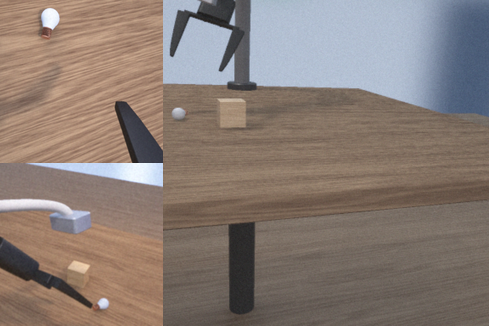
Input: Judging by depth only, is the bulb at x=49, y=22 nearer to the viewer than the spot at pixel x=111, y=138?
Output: Yes
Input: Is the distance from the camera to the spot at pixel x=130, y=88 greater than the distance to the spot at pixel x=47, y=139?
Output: Yes
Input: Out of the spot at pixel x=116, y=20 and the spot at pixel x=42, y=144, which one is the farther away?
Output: The spot at pixel x=116, y=20
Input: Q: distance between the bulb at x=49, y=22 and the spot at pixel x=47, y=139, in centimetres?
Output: 14.6 centimeters
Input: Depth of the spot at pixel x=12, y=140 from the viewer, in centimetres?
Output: 19.0 centimeters
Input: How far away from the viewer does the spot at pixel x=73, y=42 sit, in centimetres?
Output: 21.7 centimeters
